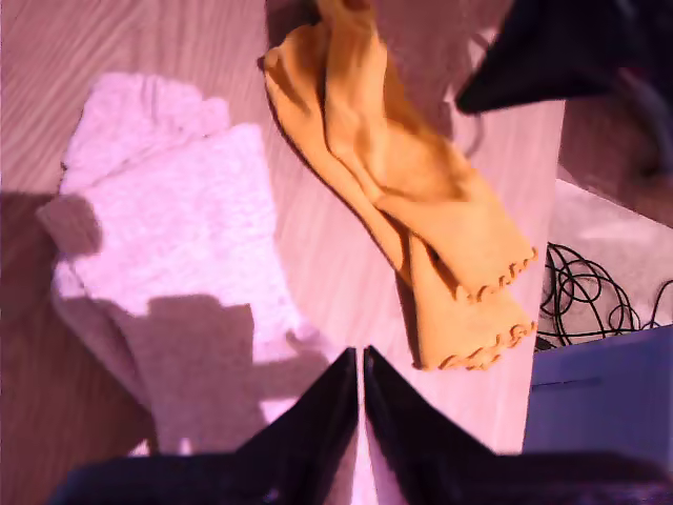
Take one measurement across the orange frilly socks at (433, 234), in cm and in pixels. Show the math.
True size ≈ 22.7 cm
Edges: (314, 25), (501, 352)
Apparent size = √((501 − 314)² + (352 − 25)²) = 377 px
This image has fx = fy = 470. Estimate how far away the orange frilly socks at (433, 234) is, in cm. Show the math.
Distance = focal length × true size / apparent size = 470 × 22.7 / 377 = 28.3 cm
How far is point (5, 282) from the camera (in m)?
0.215
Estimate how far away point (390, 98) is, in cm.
30.1
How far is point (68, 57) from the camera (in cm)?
24.7
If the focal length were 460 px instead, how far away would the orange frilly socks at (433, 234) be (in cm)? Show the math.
Distance = focal length × true size / apparent size = 460 × 22.7 / 377 = 27.7 cm
